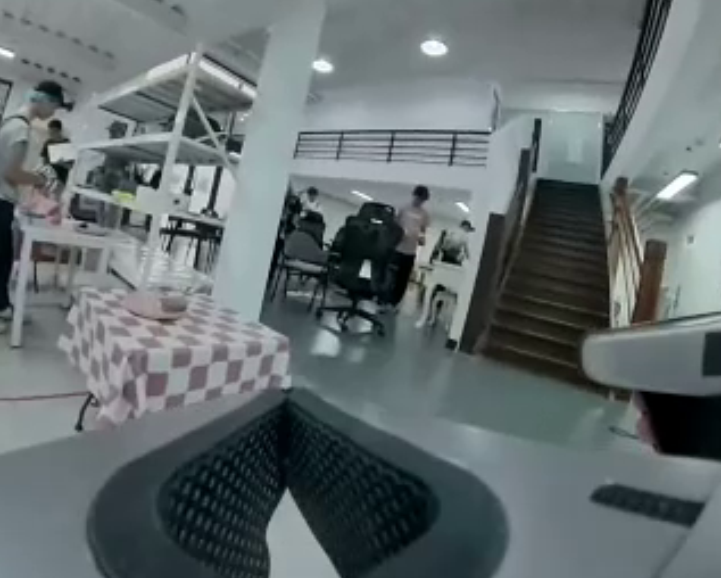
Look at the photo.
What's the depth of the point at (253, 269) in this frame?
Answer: 77.8 in.
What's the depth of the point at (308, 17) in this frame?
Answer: 69.6 in.
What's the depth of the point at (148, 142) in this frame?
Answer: 66.4 in.
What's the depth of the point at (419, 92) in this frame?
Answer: 277.9 in.
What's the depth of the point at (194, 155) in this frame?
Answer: 82.3 in.
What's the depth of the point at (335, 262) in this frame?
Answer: 129.4 in.
